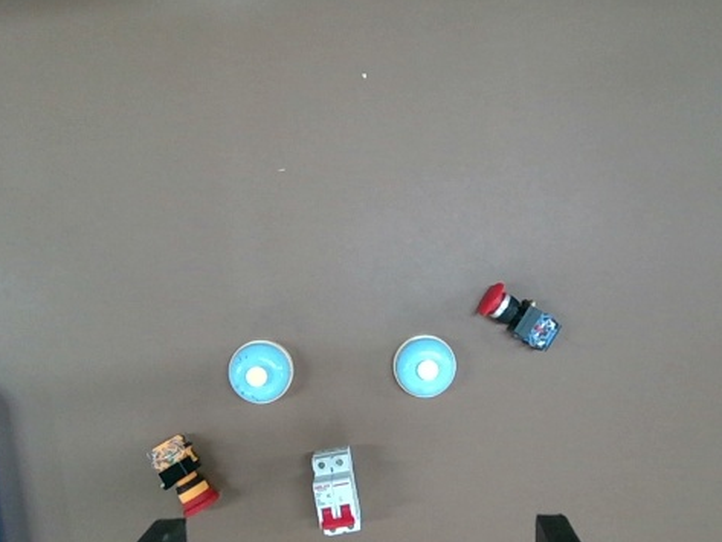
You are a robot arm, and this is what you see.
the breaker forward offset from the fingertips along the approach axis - 370 millimeters.
